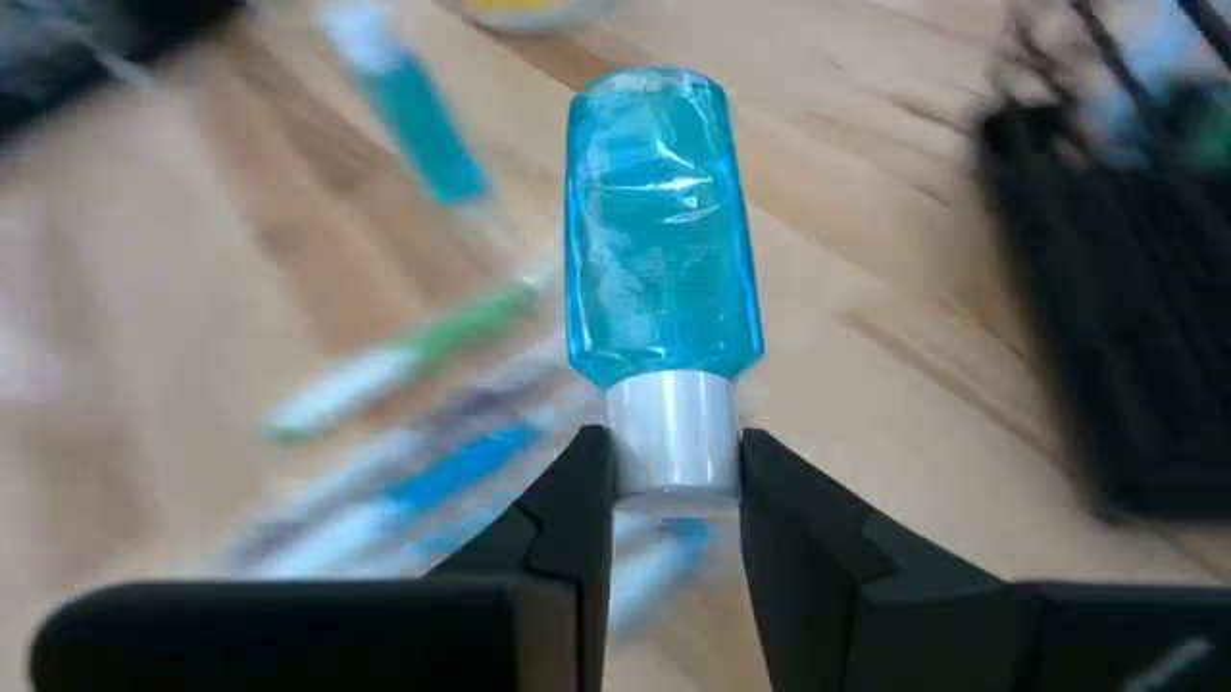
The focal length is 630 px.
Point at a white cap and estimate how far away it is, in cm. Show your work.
Location: (674, 414)
Endpoints: (670, 371), (675, 515)
Size in pixels = sqrt((675 - 670)^2 + (515 - 371)^2) = 144 px
Real size: about 2.4 cm
Distance = focal length * real size / size in pixels = 630 * 2.4 / 144 = 10.5 cm
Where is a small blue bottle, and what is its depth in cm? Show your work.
Location: (660, 281)
Endpoints: (566, 301), (755, 282)
Size in pixels = sqrt((755 - 566)^2 + (301 - 282)^2) = 190 px
Real size: about 3.5 cm
Distance = focal length * real size / size in pixels = 630 * 3.5 / 190 = 11.6 cm
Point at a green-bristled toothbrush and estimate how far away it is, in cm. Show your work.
Location: (395, 364)
Endpoints: (267, 431), (553, 277)
Size in pixels = sqrt((553 - 267)^2 + (431 - 277)^2) = 325 px
Real size: about 13.2 cm
Distance = focal length * real size / size in pixels = 630 * 13.2 / 325 = 25.6 cm
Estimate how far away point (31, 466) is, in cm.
27.5
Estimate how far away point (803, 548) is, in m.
0.07
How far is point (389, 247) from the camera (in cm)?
29.5
